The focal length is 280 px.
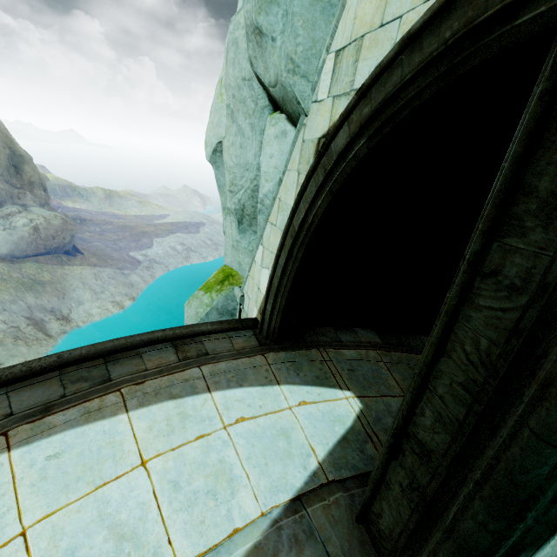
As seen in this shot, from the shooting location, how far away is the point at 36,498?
2.28 m

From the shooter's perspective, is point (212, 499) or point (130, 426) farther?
point (130, 426)

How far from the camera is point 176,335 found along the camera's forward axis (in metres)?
4.38

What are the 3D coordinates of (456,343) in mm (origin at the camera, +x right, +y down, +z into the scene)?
(1051, 383, 1645)

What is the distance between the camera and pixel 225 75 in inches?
213

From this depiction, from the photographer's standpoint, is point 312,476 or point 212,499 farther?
point 312,476

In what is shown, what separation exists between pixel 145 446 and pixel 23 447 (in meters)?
1.08

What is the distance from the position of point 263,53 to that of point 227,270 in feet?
15.7

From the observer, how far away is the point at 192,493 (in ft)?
8.11

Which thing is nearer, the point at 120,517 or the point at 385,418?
the point at 120,517

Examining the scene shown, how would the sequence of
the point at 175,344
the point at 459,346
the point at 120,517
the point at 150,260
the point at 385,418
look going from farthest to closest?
1. the point at 150,260
2. the point at 175,344
3. the point at 385,418
4. the point at 120,517
5. the point at 459,346

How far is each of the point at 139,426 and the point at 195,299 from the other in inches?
163

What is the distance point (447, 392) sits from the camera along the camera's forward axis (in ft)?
5.56

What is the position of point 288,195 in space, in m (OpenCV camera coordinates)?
(0.14, -1.17, 3.92)

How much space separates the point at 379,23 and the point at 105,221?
57430 mm

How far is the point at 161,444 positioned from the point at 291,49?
4457 millimetres

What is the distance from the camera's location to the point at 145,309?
33.5 m

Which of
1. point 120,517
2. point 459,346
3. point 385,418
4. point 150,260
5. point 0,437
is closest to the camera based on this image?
point 459,346

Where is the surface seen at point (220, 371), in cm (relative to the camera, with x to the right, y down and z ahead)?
(-81, 130, 392)

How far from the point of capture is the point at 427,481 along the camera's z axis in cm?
182

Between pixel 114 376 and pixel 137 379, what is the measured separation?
291mm

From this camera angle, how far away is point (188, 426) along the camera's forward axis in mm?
3072

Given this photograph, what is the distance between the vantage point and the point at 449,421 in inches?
66.1
